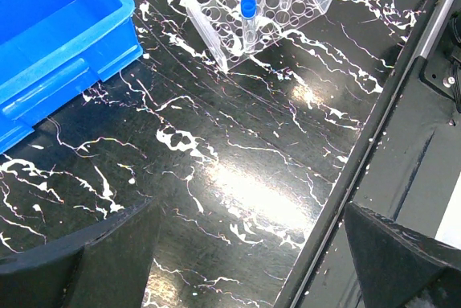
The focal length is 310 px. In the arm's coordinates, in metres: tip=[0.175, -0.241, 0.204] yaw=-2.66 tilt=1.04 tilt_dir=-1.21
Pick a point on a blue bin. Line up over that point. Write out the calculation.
Blue bin: pixel (56, 37)
Where the gripper would land: (217, 213)
Gap right in the picture ≈ -0.173 m
Gap up in the picture ≈ 0.175 m
Picture right, in the arm's axes = (cos(yaw), sin(yaw)) = (cos(-2.66), sin(-2.66)) = (-0.886, -0.463)
Picture up, in the arm's axes = (-sin(yaw), cos(yaw)) = (0.463, -0.886)
Move = gap right * picture right + gap up * picture up = -0.173 * (-0.886, -0.463) + 0.175 * (0.463, -0.886) = (0.234, -0.075) m
Target = tip + move = (0.175, -0.241) + (0.234, -0.075) = (0.409, -0.316) m
Distance to move = sqrt(0.234^2 + (-0.075)^2) = 0.246 m
Lined up before the move (within 0.02 m)? 0.246 >= 0.02, so no
